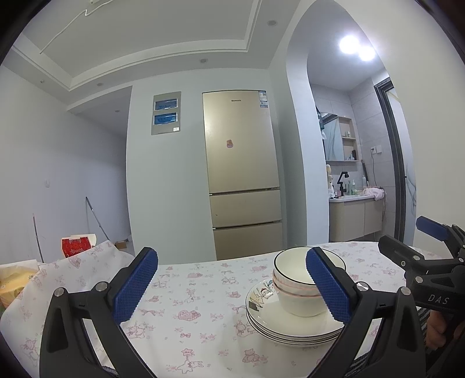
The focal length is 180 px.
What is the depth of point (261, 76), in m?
1.81
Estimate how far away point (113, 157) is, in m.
3.10
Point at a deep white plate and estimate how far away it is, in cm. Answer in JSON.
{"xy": [265, 310], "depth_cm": 26.7}
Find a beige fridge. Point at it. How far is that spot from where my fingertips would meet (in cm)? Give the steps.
Where the fingertips would meet: pixel (231, 243), depth ≈ 13.1 cm
Beige fridge: pixel (241, 152), depth ≈ 127.1 cm
Forward = object depth - fingertip depth = 127.1 - 13.1 = 114.0 cm
Right of the fingertips ≈ 6.6 cm
Down from the fingertips ≈ -35.3 cm
Distance = sqrt(forward^2 + right^2 + down^2) = sqrt(114.0^2 + 6.6^2 + (-35.3)^2) = 119.5 cm
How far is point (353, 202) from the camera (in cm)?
142.7
